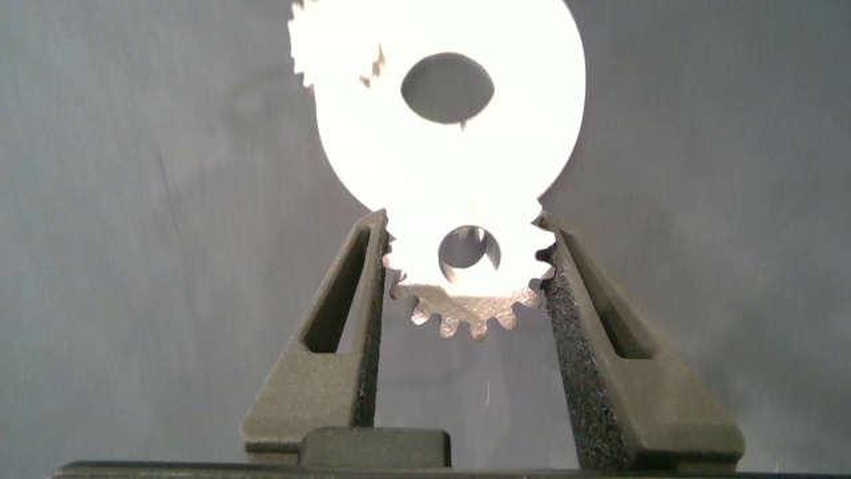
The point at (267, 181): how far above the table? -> 0.000 m
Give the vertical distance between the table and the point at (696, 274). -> 0.000 m
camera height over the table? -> 0.226 m
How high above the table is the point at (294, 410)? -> 0.160 m
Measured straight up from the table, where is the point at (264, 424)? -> 0.162 m
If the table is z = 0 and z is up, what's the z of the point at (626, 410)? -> 0.157 m
